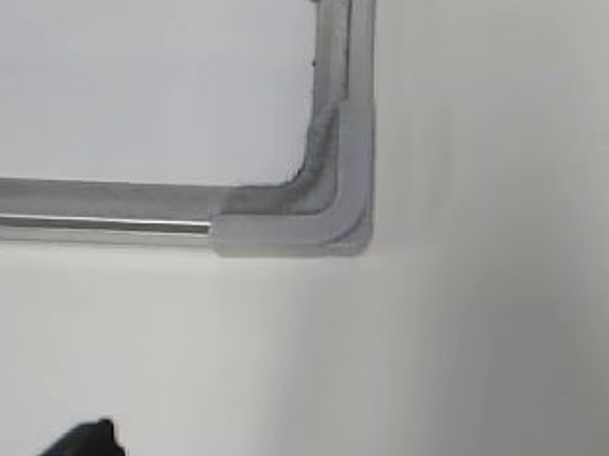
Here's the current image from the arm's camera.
Question: Checking: how far is the spot at pixel (100, 224) from my camera right now? Reply in plain English.
Answer: Around 0.295 meters.

Question: what's the real distance the spot at pixel (576, 63) to the spot at pixel (53, 382)
Reply in plain English.
Answer: It's about 0.191 meters.

Question: Calculate the distance from the spot at pixel (455, 179) to the spot at pixel (100, 224). Reply in plain English.
Answer: Estimated: 0.109 meters.

Question: Give the depth of the spot at pixel (455, 179) relative to the camera. Reply in plain English.
Answer: Maybe 0.301 meters.

Question: Depth reading at the spot at pixel (576, 63)? Reply in plain English.
Answer: Looks like 0.307 meters.

Question: how far away is the spot at pixel (420, 427) from the camera in this shot
Reply in plain English.
Answer: The depth is 0.281 meters.

